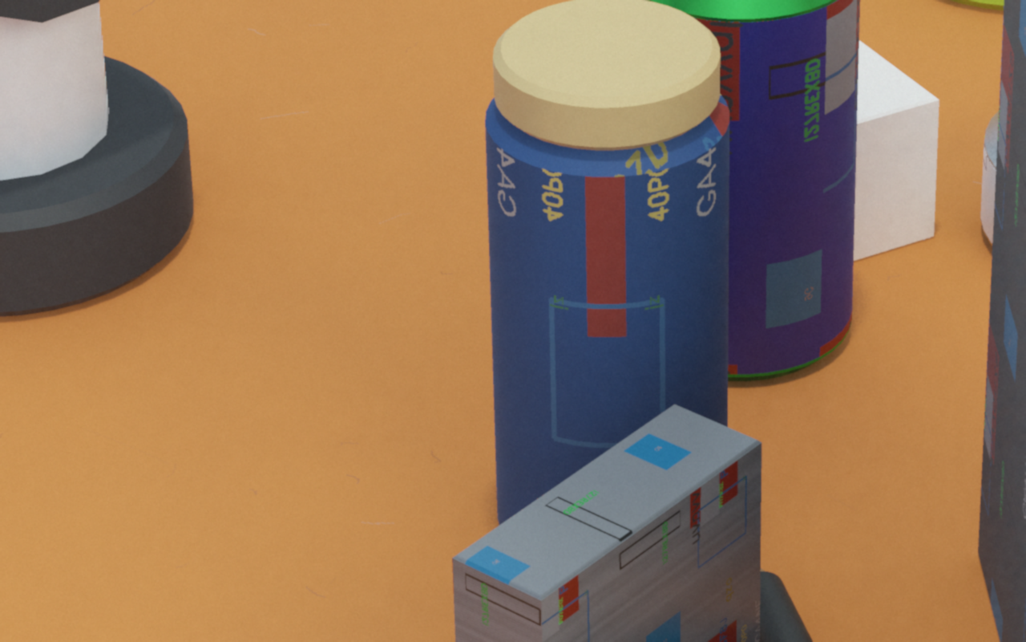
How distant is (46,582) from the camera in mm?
1042

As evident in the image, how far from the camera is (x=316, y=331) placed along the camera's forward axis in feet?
3.761

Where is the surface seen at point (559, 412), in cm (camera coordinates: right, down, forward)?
(1.2, 2.3, 100.3)

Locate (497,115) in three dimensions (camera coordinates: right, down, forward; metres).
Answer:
(-0.004, -0.052, 0.985)

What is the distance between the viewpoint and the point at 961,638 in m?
1.011

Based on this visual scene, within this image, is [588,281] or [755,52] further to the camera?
[755,52]

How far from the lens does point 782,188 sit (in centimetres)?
108.2

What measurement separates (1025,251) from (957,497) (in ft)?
0.467

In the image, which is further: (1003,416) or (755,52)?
(755,52)

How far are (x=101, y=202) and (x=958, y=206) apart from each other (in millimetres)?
262

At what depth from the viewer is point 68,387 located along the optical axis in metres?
1.124

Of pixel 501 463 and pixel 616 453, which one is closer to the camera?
pixel 616 453

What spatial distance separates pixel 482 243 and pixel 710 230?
208 millimetres

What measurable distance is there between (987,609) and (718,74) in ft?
0.528

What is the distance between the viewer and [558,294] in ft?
3.230

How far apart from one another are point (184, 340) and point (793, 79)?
0.202 m

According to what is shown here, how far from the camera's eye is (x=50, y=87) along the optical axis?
1.147 m

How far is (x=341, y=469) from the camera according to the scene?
1085 millimetres

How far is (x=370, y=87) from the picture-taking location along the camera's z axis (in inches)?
50.10

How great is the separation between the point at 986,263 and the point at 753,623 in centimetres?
22.6

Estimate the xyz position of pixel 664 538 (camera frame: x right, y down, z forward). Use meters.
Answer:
(0.036, 0.052, 0.934)

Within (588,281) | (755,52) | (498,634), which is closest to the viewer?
(498,634)

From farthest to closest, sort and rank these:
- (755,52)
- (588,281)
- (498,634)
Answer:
1. (755,52)
2. (588,281)
3. (498,634)
